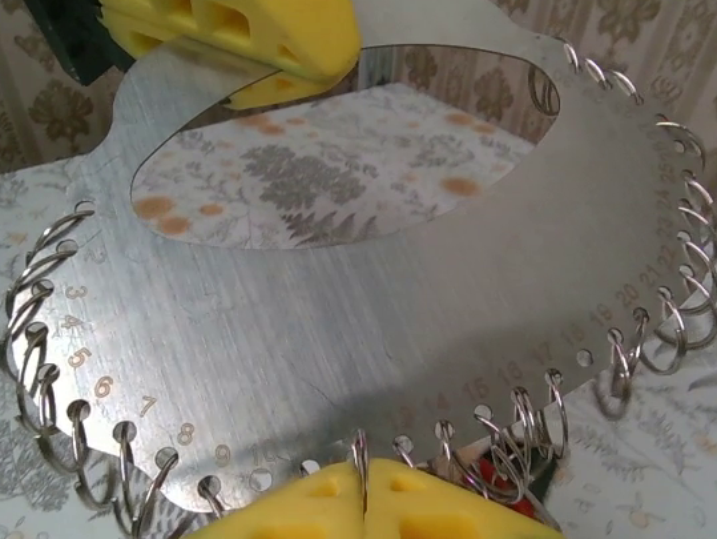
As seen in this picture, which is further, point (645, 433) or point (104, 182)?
point (645, 433)

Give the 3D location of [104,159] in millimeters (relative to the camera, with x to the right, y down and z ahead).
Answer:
(-58, -25, 119)

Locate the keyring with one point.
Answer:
(327, 302)

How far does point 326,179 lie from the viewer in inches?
21.51

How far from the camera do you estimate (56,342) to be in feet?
0.331

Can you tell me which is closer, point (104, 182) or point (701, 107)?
point (104, 182)

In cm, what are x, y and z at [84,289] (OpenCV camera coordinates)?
(-5.7, 0.4, 10.6)

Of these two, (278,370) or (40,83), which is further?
(40,83)

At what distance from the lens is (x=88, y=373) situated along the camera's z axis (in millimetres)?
99

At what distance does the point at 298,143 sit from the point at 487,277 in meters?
0.522

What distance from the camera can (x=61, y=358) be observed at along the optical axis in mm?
100

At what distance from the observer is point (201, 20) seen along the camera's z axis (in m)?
0.121

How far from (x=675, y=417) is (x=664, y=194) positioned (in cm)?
25.2

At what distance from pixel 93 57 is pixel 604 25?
0.566 metres

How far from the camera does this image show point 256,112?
67.8cm

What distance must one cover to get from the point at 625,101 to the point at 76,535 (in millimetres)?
297

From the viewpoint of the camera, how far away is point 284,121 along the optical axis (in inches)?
25.90

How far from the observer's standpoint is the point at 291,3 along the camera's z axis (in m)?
0.118
